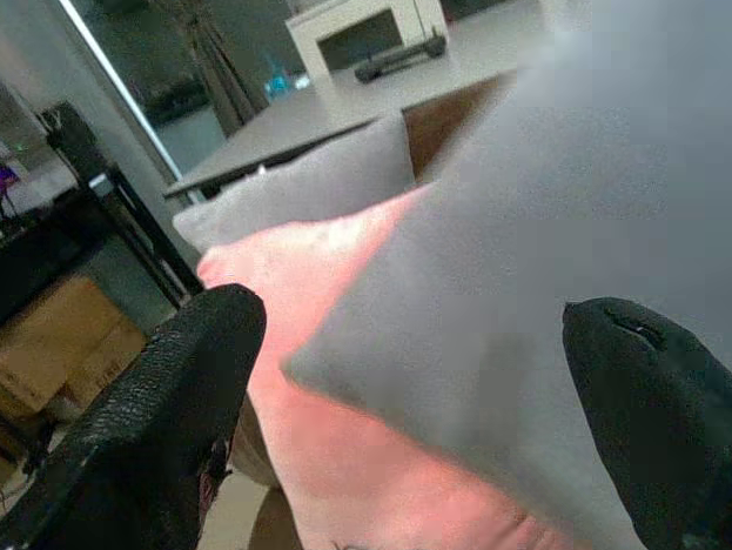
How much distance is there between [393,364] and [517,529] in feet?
0.953

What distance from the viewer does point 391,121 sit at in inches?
22.01

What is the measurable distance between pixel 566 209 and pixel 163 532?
14.8 cm

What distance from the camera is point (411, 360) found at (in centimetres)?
20.1

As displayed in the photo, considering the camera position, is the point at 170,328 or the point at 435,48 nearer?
the point at 170,328

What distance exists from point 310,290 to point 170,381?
1.078ft

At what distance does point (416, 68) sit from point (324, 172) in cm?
51.7

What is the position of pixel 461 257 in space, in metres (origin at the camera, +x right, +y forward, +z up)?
(0.037, 0.184, 0.007)

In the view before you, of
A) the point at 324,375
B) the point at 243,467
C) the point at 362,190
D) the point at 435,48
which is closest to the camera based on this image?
the point at 324,375

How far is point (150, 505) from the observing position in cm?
6.2

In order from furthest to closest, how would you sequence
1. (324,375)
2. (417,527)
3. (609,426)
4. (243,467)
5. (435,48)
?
(435,48), (243,467), (417,527), (324,375), (609,426)

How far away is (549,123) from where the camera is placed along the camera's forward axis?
163 millimetres

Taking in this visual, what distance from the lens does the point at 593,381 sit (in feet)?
0.293

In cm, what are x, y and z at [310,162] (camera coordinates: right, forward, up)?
(-6.1, 53.4, 12.5)

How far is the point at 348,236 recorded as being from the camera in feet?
1.306

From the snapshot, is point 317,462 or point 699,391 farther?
point 317,462

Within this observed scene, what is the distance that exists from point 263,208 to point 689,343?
0.480 m

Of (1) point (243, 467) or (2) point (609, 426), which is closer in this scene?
(2) point (609, 426)

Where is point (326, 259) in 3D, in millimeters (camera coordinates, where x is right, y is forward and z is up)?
(-32, 395, 13)

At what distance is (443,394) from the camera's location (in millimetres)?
198

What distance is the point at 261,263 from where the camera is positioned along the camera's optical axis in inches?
16.31

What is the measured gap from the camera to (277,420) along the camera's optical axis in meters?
0.417

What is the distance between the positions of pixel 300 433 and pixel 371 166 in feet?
0.967
